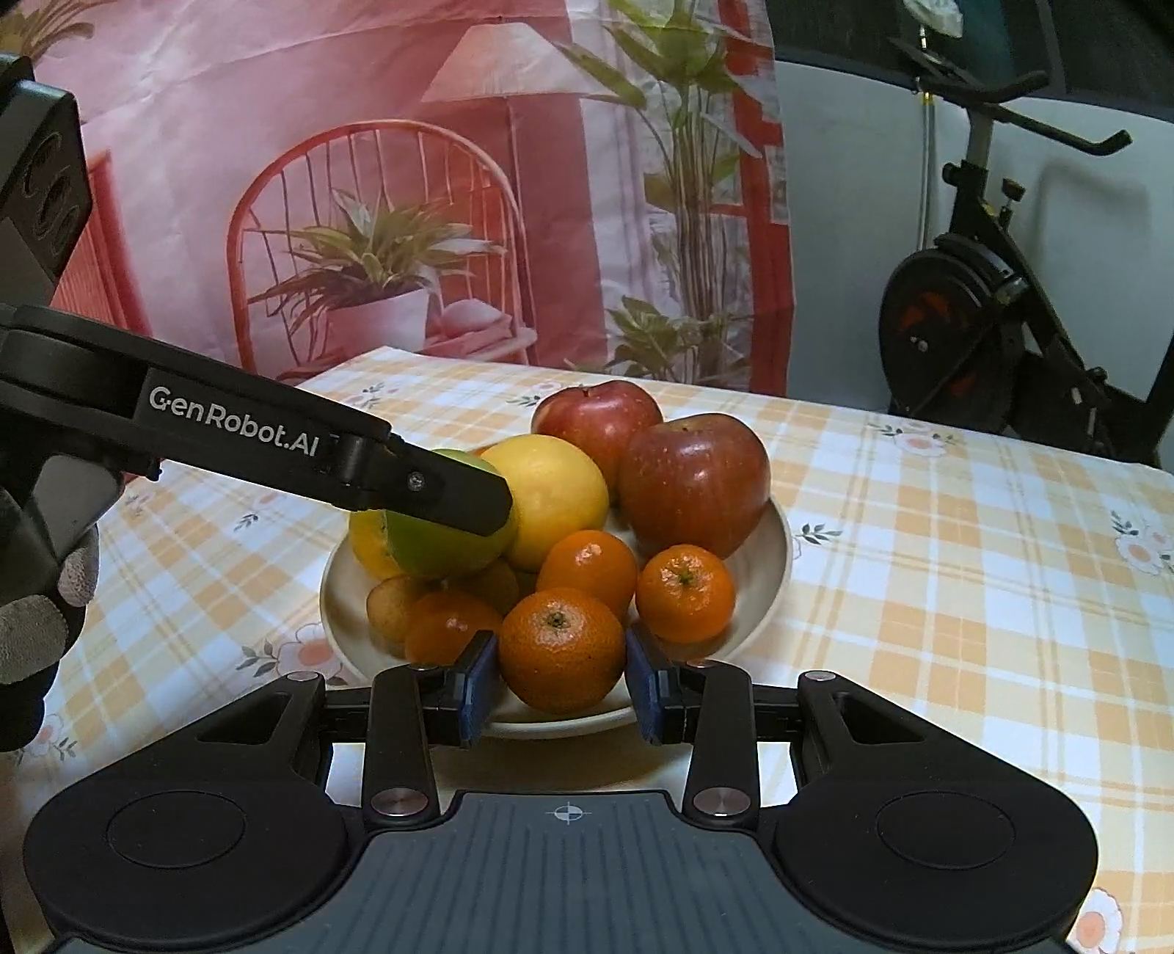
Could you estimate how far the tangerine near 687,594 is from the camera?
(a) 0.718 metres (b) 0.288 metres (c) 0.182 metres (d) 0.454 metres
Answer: (c)
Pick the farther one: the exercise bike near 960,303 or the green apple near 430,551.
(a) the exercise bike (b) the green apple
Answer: (a)
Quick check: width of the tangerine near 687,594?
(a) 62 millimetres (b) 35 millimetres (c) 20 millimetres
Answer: (b)
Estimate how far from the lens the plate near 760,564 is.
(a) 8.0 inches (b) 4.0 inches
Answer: (a)
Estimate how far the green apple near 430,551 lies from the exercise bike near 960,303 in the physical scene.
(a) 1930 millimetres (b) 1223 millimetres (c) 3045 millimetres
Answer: (b)
